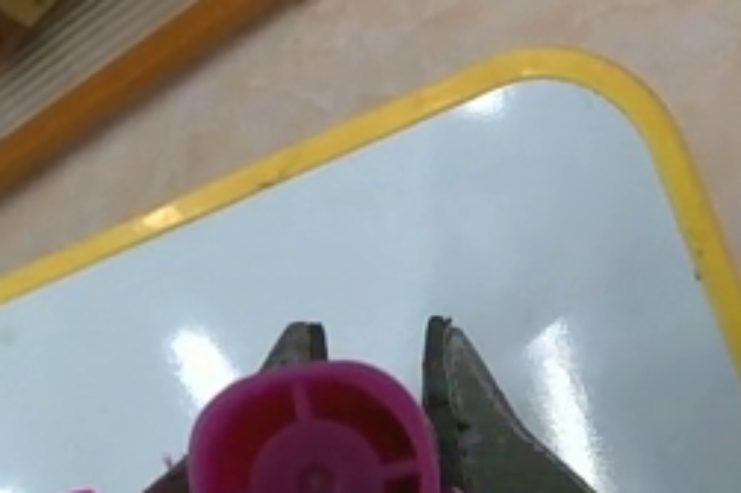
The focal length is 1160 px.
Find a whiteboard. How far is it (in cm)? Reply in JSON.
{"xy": [524, 199], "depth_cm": 20.5}
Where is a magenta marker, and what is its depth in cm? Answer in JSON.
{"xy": [314, 476], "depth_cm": 7.5}
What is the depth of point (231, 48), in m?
0.538
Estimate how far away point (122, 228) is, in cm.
23.7
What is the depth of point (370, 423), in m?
0.078
